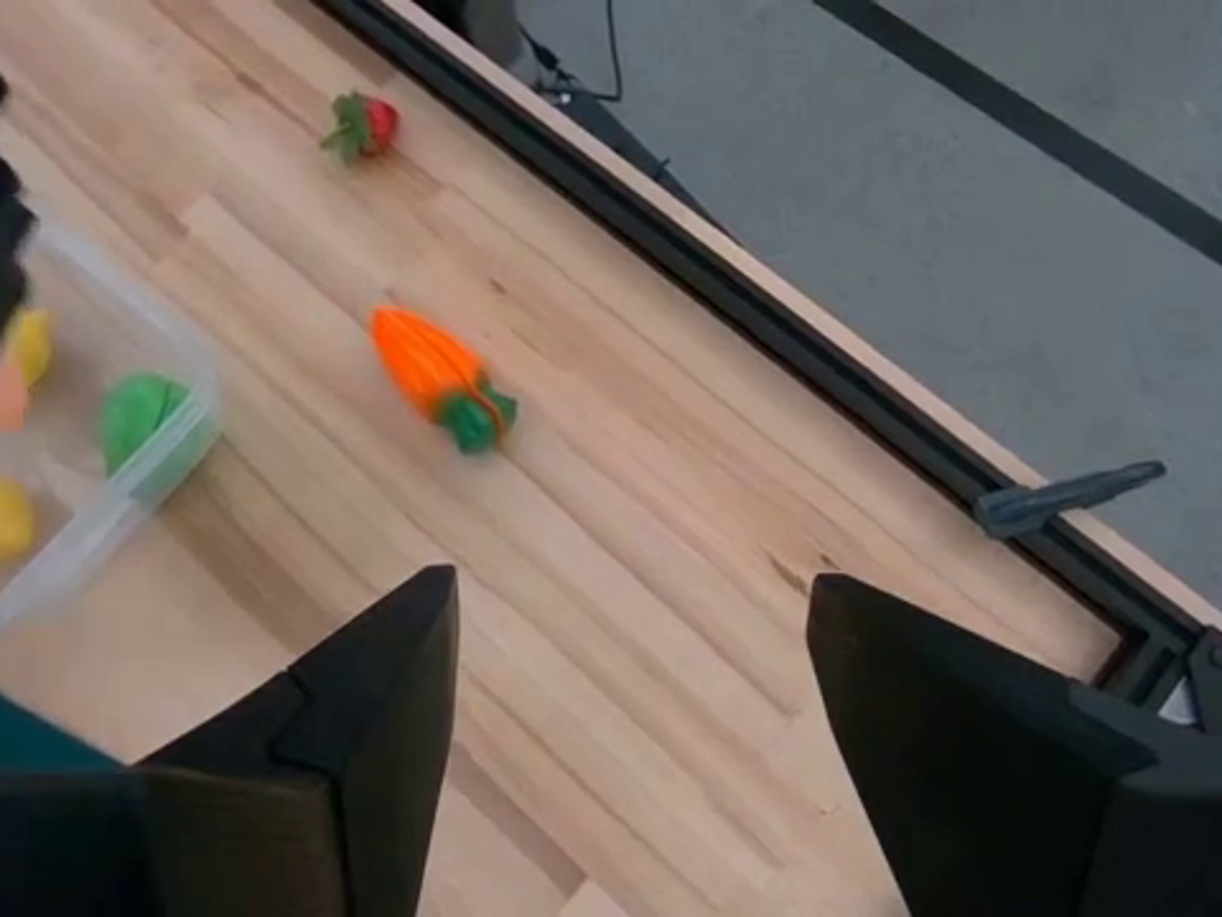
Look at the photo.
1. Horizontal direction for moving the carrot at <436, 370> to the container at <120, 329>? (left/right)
left
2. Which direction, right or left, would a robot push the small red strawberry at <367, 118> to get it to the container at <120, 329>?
left
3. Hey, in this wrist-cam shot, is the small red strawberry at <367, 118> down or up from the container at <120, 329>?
up
